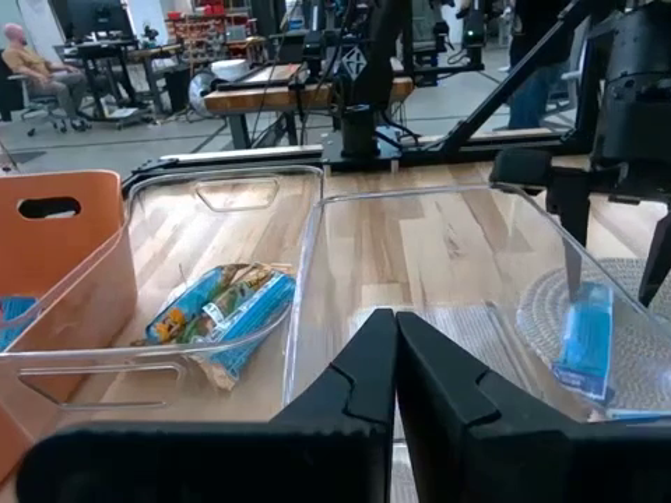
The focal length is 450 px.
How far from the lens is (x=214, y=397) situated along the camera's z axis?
317 millimetres

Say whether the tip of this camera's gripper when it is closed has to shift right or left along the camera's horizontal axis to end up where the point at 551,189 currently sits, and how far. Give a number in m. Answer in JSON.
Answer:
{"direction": "right", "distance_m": 0.138}

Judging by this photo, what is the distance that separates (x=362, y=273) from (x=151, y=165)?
44.6 centimetres

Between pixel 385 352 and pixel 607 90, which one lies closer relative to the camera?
pixel 385 352

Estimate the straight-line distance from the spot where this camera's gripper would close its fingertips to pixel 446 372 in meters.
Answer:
0.037

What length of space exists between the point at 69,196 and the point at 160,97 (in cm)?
305.9

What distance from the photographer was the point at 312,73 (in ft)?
4.552

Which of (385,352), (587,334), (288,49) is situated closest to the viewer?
(385,352)

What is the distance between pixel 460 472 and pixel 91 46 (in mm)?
3809

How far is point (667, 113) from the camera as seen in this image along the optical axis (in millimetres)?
253

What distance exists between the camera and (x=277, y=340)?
36.5 centimetres

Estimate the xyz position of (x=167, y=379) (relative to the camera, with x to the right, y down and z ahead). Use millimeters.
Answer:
(-123, 94, 338)

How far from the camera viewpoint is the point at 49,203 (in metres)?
0.437

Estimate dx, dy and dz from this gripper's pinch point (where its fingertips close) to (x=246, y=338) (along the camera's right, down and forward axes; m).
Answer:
(-0.078, 0.041, 0.212)

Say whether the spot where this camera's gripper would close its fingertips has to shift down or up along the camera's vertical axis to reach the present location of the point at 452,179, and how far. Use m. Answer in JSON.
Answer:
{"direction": "up", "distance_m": 0.122}

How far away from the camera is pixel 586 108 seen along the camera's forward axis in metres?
0.657

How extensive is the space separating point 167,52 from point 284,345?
10.559ft

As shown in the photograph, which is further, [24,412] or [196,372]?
[196,372]

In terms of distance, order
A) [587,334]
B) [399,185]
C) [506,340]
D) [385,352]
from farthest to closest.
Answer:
[399,185], [506,340], [587,334], [385,352]

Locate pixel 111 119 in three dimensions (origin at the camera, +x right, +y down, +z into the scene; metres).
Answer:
(-1.583, -0.934, 3.286)

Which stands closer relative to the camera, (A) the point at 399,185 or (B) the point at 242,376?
(B) the point at 242,376

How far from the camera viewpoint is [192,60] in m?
3.081

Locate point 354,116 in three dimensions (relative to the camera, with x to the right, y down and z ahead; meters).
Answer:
(0.029, -0.203, 0.684)

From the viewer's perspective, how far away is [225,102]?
131.7 cm

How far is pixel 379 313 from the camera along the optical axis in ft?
0.333

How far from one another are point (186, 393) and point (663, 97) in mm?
371

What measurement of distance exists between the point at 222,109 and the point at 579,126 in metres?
0.981
